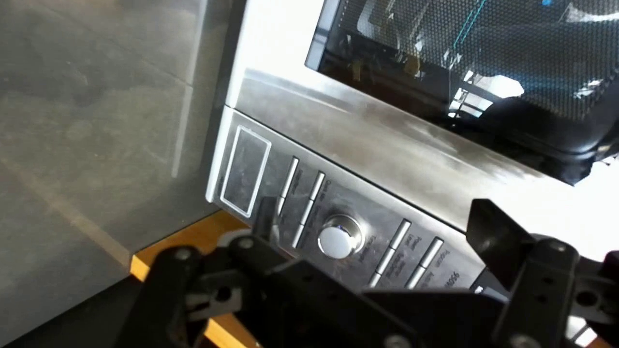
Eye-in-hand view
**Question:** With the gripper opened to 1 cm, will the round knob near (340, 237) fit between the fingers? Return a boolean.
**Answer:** False

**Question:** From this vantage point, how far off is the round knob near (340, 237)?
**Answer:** The round knob near (340, 237) sits about 9.0 in away.

